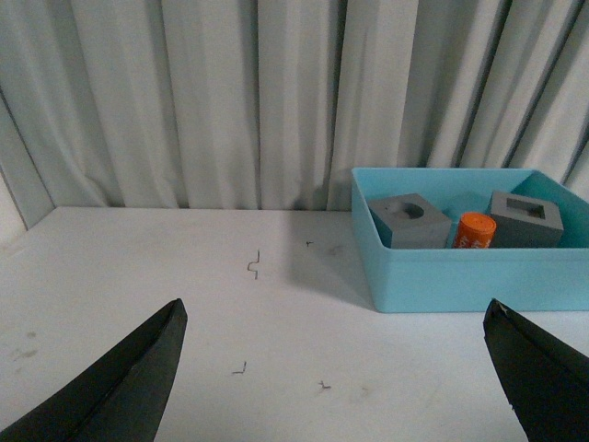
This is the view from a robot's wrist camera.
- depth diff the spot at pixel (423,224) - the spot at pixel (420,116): -11.4 centimetres.
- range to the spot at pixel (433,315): 46.2 centimetres.
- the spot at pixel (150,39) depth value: 52.9 centimetres.
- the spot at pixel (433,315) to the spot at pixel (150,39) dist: 54.8 centimetres.
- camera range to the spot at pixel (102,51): 52.3 centimetres.
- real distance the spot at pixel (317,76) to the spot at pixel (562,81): 36.9 centimetres.
